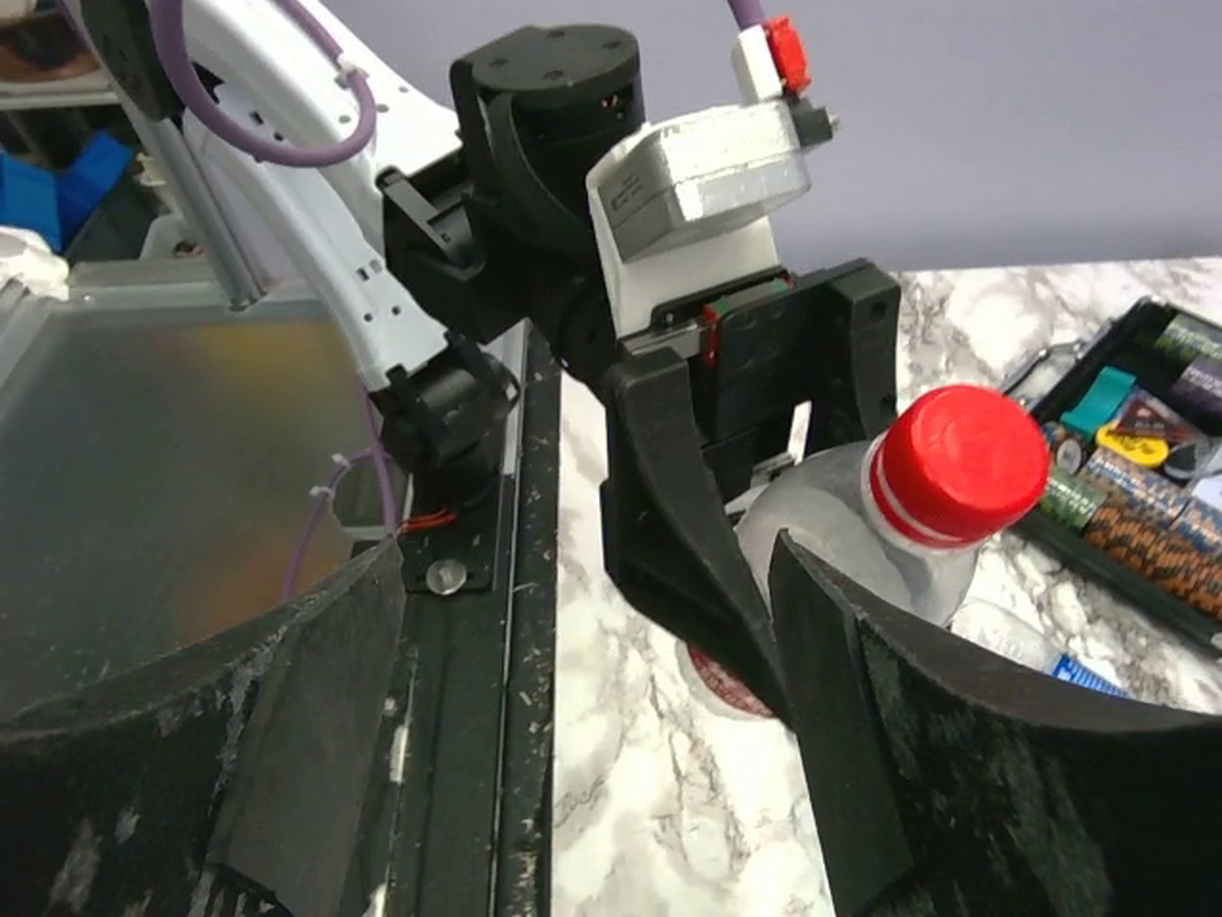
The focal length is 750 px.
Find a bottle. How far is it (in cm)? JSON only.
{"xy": [978, 621], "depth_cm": 51.1}
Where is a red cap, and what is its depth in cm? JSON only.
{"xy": [961, 467], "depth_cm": 14.7}
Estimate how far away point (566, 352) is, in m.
0.29
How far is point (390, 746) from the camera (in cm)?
48.7
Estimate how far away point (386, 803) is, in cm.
46.4
